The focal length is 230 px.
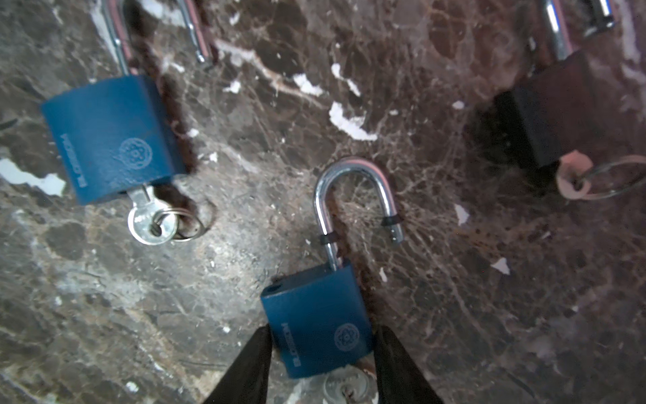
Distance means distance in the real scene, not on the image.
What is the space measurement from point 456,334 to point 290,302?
7.6cm

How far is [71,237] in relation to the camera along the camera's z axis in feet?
0.317

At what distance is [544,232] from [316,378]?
0.116 m

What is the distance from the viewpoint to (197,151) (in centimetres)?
9.2

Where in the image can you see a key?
(152, 224)

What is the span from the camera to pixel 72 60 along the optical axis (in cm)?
8.8

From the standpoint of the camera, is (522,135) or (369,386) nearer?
(522,135)

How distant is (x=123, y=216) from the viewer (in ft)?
0.314

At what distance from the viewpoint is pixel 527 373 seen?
10.3 centimetres

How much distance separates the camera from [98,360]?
0.339 ft

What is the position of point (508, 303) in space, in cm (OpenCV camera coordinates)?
(8.2, 3.8, 9.9)

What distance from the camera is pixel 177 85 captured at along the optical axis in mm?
89

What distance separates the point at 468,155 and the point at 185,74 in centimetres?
11.7

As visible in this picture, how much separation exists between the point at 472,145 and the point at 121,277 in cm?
15.7

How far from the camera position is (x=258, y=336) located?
83 millimetres

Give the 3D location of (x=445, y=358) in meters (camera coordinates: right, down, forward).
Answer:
(0.057, 0.063, 0.102)

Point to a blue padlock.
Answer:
(320, 325)
